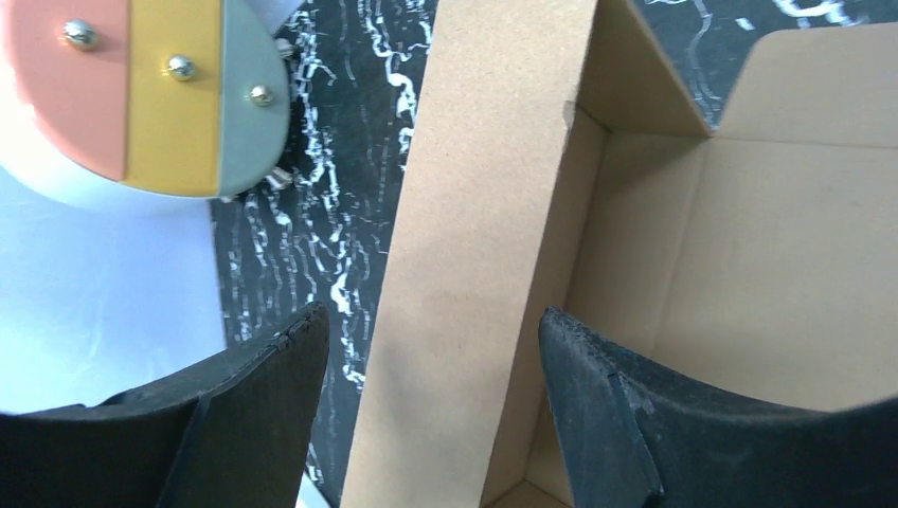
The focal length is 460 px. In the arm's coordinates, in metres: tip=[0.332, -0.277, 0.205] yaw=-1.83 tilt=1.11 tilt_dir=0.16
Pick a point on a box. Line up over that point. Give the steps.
Box: at (708, 242)
Going straight down, the gripper lands at: (438, 312)
Offset right in the image ≈ 0.052 m
Offset up in the image ≈ 0.035 m
Image right, in the arm's axes = (cos(yaw), sin(yaw)) = (cos(-1.83), sin(-1.83)) = (-0.256, -0.967)
Image up, in the arm's axes = (-sin(yaw), cos(yaw)) = (0.967, -0.256)
Move = offset right · image right + offset up · image up = 0.052 · (-0.256, -0.967) + 0.035 · (0.967, -0.256) = (0.021, -0.059) m
Target = tip + move = (0.332, -0.277) + (0.021, -0.059) = (0.353, -0.336) m
Length of the move = √(0.021² + (-0.059)²) = 0.063 m
Lined up already (within 0.02 m)? 0.063 ≥ 0.02, so no
